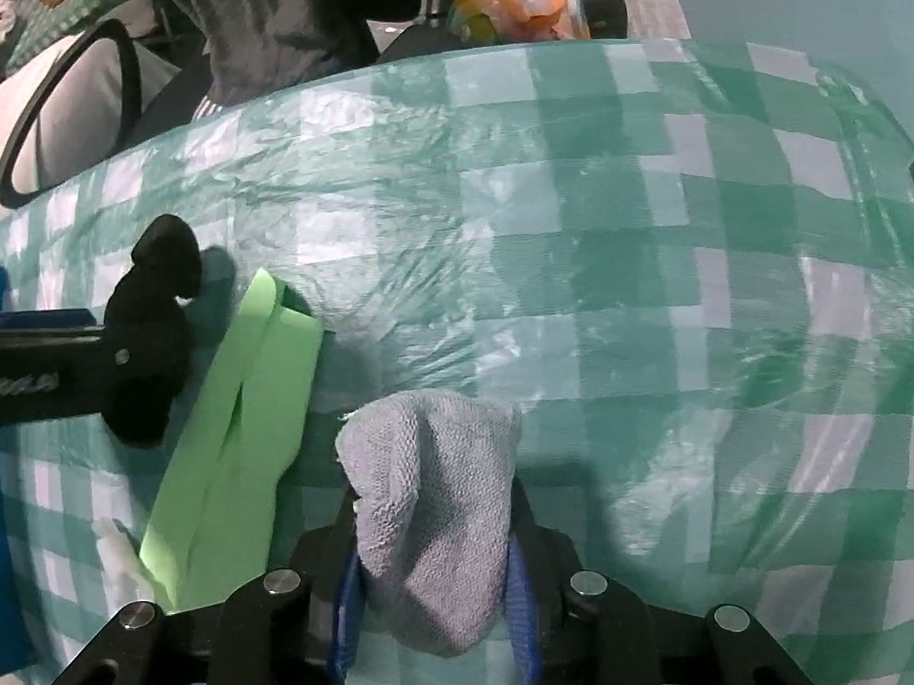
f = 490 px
Depth of the light-green cloth near (208, 537) from the viewer? Give it in centimetres.
18.0 centimeters.
how wide would u say the grey sock is
Give it in centimetres.
3.3 centimeters.
Camera distance of the grey sock? Give it in centimetres.
10.1 centimeters.
